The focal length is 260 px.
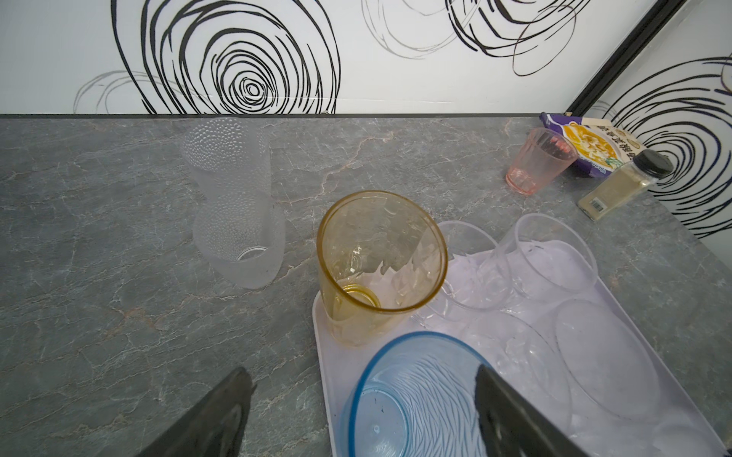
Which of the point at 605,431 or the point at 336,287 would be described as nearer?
the point at 336,287

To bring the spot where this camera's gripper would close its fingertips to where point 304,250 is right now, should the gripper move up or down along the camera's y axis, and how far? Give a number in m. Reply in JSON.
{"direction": "up", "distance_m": 0.031}

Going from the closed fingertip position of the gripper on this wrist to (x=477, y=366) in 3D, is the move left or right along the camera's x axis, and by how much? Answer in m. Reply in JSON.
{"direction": "right", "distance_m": 0.061}

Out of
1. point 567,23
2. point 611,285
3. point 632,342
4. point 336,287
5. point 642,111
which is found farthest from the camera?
point 642,111

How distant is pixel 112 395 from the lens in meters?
0.209

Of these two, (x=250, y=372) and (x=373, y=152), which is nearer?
(x=250, y=372)

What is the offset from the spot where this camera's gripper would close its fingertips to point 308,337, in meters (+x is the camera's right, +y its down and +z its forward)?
(-0.055, 0.048, 0.164)

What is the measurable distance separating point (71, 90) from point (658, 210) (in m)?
0.990

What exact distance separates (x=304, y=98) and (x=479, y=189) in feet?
1.130

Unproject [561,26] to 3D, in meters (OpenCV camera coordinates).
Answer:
(0.379, -0.369, 0.491)

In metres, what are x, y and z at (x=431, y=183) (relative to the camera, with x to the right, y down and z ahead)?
(0.108, -0.073, 0.411)

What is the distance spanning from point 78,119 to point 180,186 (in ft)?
0.623

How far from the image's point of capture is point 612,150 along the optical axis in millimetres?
526

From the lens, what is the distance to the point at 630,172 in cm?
37.1

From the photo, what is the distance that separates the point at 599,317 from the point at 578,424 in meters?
0.134

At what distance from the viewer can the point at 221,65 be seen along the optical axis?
1.314ft

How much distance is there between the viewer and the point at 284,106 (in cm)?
46.8

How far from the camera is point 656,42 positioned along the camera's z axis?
521 millimetres

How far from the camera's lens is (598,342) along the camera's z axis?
0.307 m

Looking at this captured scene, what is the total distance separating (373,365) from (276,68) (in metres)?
0.459

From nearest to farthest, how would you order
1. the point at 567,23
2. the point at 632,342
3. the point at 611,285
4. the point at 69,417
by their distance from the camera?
the point at 69,417, the point at 632,342, the point at 611,285, the point at 567,23

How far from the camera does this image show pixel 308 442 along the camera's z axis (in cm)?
21.5

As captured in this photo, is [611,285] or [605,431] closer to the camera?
[605,431]

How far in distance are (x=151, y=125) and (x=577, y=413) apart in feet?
2.059

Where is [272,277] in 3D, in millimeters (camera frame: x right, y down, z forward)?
(-99, 46, 276)

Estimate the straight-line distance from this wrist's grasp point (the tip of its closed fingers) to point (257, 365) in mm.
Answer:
185

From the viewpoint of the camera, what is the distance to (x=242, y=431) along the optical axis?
0.088 metres
